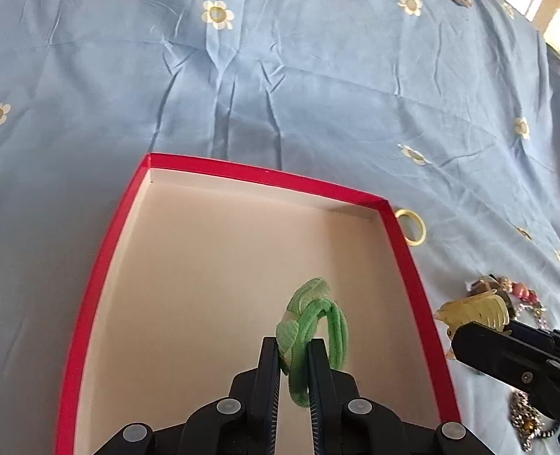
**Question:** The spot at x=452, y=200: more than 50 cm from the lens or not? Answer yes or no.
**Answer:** no

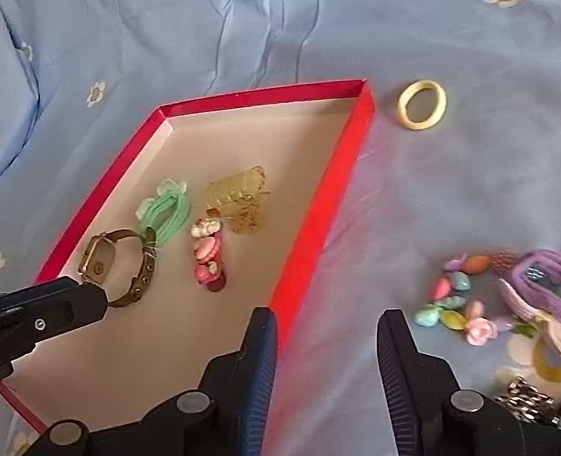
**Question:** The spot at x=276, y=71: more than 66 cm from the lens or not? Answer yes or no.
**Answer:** no

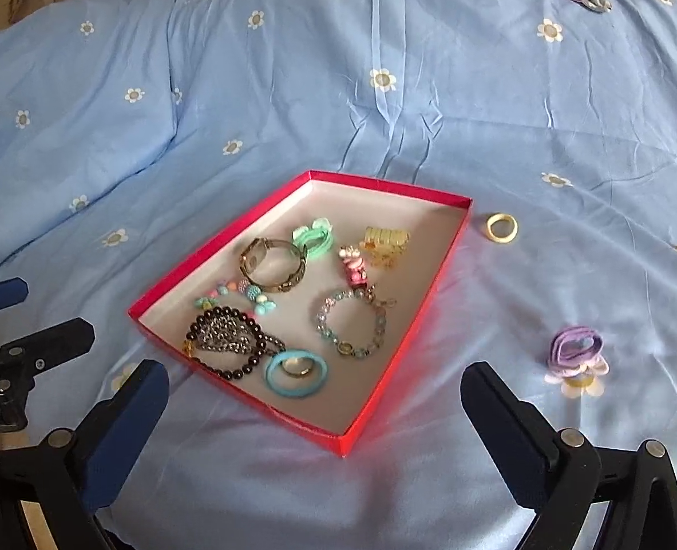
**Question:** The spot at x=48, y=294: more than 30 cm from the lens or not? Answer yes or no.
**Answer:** yes

